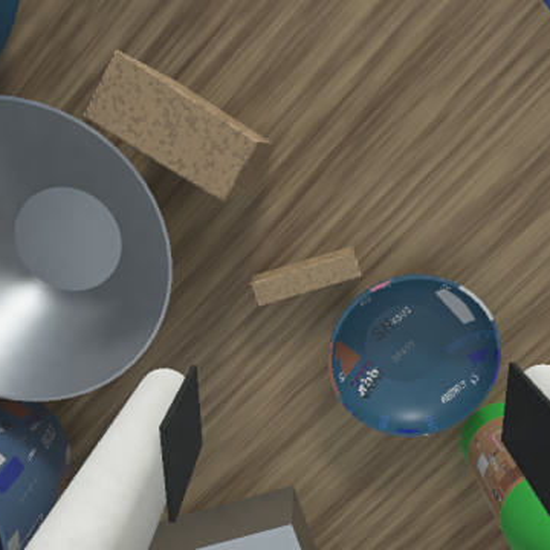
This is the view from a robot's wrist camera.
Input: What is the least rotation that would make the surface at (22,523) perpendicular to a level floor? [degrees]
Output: 1°.
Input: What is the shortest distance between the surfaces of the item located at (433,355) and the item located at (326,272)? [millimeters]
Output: 7 millimetres.
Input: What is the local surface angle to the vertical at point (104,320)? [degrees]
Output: 40°.
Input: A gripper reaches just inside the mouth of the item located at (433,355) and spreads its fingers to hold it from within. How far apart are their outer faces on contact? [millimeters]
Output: 91 millimetres.
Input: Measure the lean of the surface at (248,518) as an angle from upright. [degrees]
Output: 0°.
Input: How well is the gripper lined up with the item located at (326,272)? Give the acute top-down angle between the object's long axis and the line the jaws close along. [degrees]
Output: 17°.
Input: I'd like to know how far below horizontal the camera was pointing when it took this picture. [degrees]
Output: 75°.
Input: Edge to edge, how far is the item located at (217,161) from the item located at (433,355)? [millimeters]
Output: 81 millimetres.
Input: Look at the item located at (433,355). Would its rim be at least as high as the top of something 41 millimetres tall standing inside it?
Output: No.
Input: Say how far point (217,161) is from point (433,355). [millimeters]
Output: 176 millimetres.
